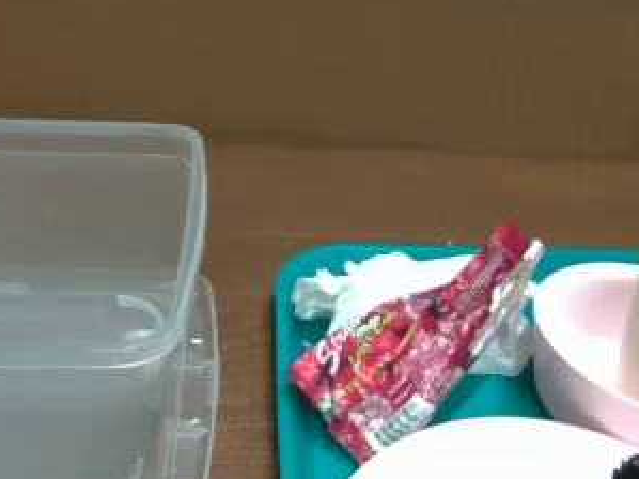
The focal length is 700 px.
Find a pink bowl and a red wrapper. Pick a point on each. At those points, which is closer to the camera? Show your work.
Pink bowl: pixel (582, 300), depth ≈ 36.2 cm
Red wrapper: pixel (377, 375), depth ≈ 31.6 cm
Compare the depths: 31.6 < 36.2
Closer: red wrapper
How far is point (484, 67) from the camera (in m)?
0.587
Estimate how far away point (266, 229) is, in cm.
48.8
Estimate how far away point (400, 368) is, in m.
0.319
